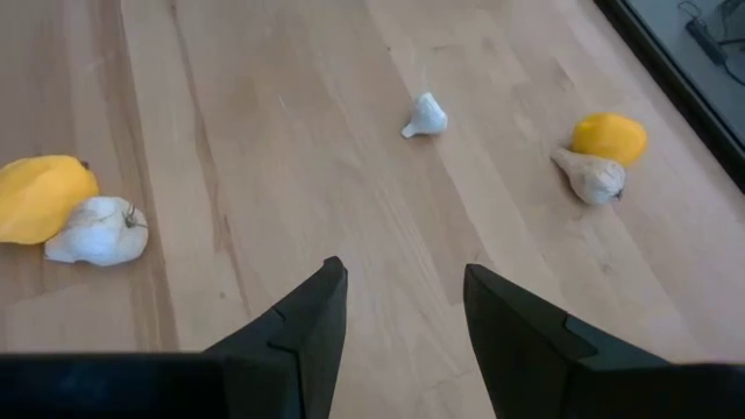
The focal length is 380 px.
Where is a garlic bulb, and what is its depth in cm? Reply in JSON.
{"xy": [101, 238], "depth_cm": 22.9}
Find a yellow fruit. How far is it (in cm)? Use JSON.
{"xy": [48, 182], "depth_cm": 23.1}
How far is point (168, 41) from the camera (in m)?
0.342
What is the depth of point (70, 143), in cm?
28.7
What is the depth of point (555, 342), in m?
0.064
